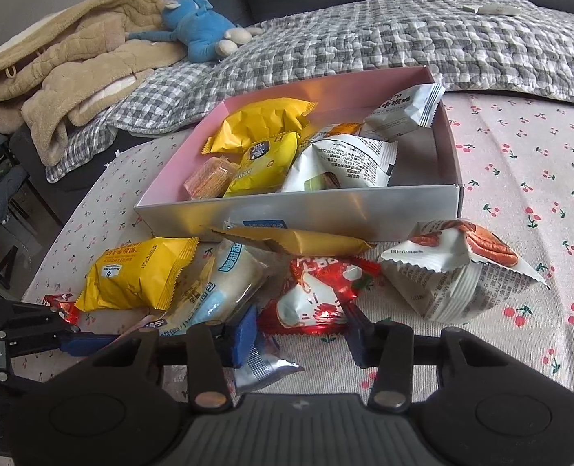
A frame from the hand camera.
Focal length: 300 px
From the lens, the red-and-white foil snack pouch at pixel (316, 297) is about 133 mm away.
The point at (403, 228) has a depth from the camera of 174 mm.
In camera coordinates, the point at (503, 297) has a depth of 100 mm.
